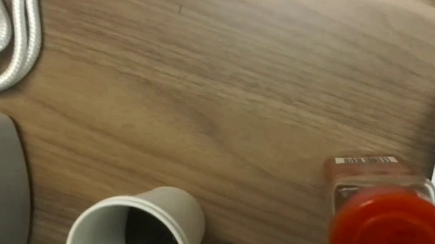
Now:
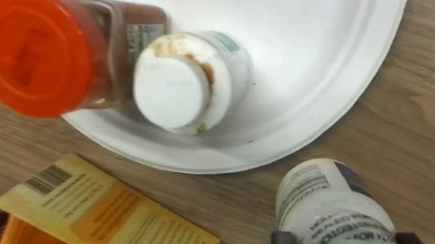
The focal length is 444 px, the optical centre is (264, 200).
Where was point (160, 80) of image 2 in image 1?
out of view
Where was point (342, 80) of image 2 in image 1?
out of view
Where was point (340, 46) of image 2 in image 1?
out of view
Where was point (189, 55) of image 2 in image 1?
out of view
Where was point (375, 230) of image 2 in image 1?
out of view
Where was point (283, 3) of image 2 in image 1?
out of view
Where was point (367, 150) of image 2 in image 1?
out of view
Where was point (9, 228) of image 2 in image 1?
out of view
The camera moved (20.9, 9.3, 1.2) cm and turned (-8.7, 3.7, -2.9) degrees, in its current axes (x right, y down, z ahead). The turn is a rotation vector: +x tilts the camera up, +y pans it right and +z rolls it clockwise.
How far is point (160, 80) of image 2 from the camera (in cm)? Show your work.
In image 1: out of view, so can't triangulate
Estimated depth ~ 16.5 cm
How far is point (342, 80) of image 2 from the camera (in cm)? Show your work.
In image 1: out of view, so can't triangulate
Estimated depth ~ 23.7 cm
